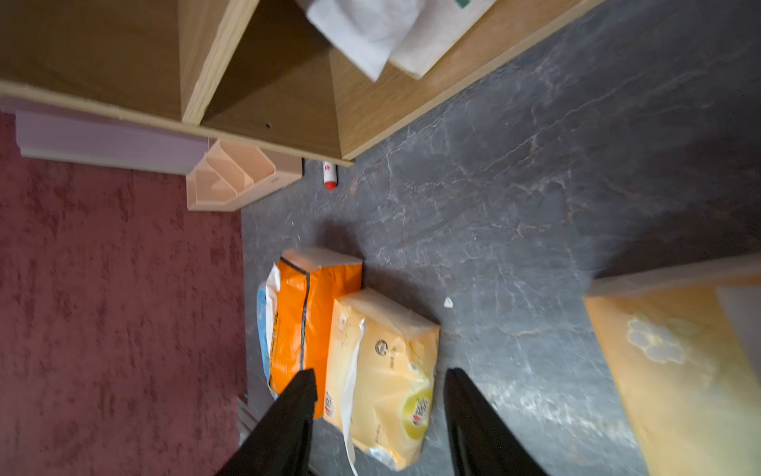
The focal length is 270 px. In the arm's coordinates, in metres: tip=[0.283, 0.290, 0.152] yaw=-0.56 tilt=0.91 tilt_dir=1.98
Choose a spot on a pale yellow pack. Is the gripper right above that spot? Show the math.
Pale yellow pack: pixel (383, 371)
Where the gripper would land: (521, 310)
Offset right in the image ≈ -0.091 m
Offset up in the image ≈ -0.057 m
Image right, in the arm's axes = (cos(yaw), sin(yaw)) = (cos(-0.56), sin(-0.56)) = (0.847, -0.531)
Image up, in the arm's axes = (-sin(yaw), cos(yaw)) = (0.531, 0.847)
Move = offset right * image right + offset up * image up = -0.091 * (0.847, -0.531) + (-0.057) * (0.531, 0.847) = (-0.107, 0.000) m
New position = tip + move = (0.283, 0.290) + (-0.107, 0.000) = (0.176, 0.290) m
Distance to move = sqrt((-0.107)^2 + 0.000^2) = 0.107 m
Lined up (within 0.02 m)? 0.107 >= 0.02, so no
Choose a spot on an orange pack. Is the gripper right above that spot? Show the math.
Orange pack: pixel (312, 313)
Where the gripper would land: (521, 310)
Offset right in the image ≈ -0.169 m
Offset up in the image ≈ -0.024 m
Image right, in the arm's axes = (cos(yaw), sin(yaw)) = (cos(-0.56), sin(-0.56)) = (0.847, -0.531)
Image up, in the arm's axes = (-sin(yaw), cos(yaw)) = (0.531, 0.847)
Move = offset right * image right + offset up * image up = -0.169 * (0.847, -0.531) + (-0.024) * (0.531, 0.847) = (-0.156, 0.069) m
New position = tip + move = (0.283, 0.290) + (-0.156, 0.069) = (0.127, 0.359) m
Distance to move = sqrt((-0.156)^2 + 0.069^2) = 0.171 m
Lined up (within 0.02 m)? 0.171 >= 0.02, so no
